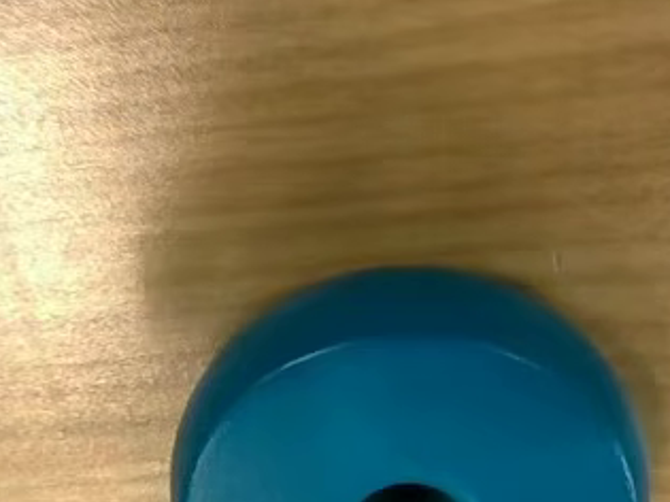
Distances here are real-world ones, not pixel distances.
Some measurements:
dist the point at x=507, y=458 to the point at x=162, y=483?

I get 6.0 cm.

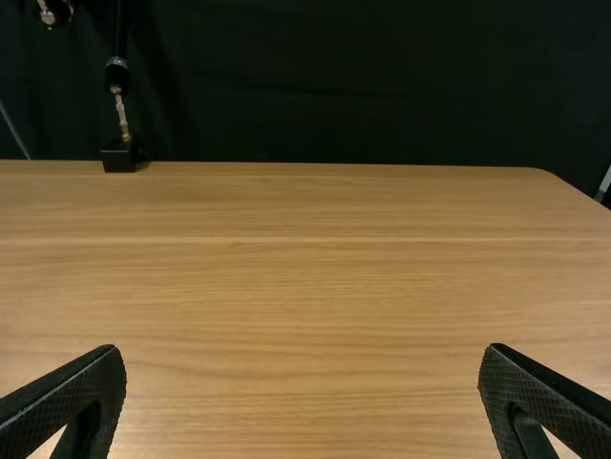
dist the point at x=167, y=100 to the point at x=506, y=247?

I get 59.8 cm.

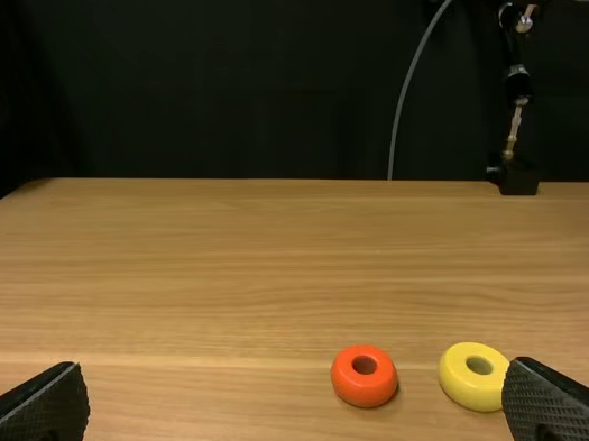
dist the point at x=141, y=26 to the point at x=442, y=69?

I get 42.8 cm.

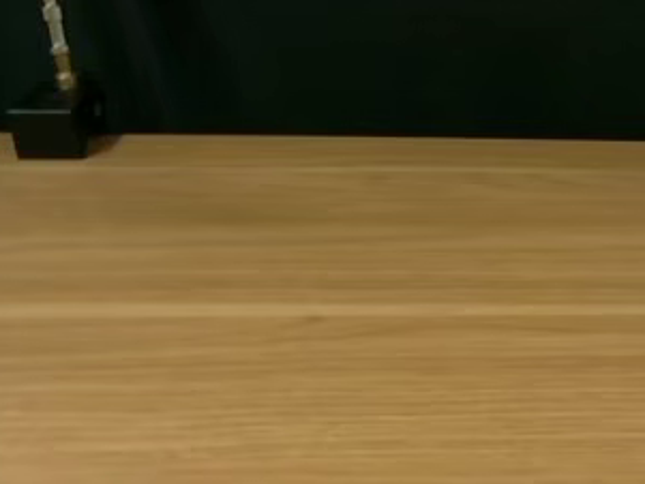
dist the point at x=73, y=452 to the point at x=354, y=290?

I get 16.0 cm.

